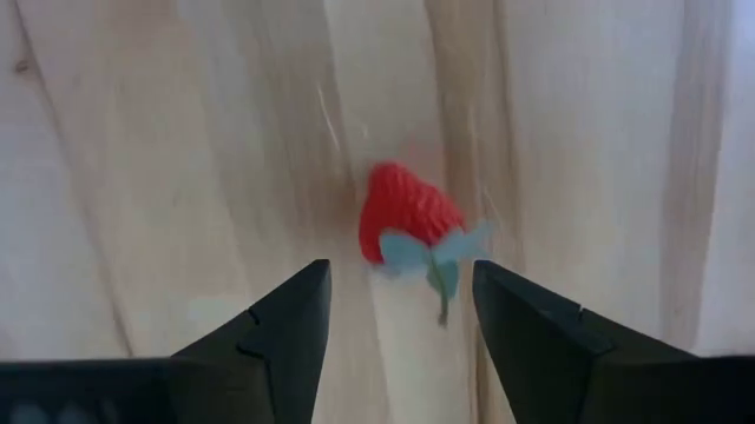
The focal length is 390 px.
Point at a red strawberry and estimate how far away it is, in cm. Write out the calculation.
Pixel: (407, 206)
Opposite edges: (360, 220), (441, 192)
Size in the image = √((441 − 360)² + (220 − 192)²) = 86 px
True size ≈ 2.9 cm
Depth = focal length × true size / size in the image = 390 × 2.9 / 86 = 13.2 cm
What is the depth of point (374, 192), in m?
0.128
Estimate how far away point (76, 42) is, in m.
0.111
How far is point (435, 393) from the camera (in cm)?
15.5
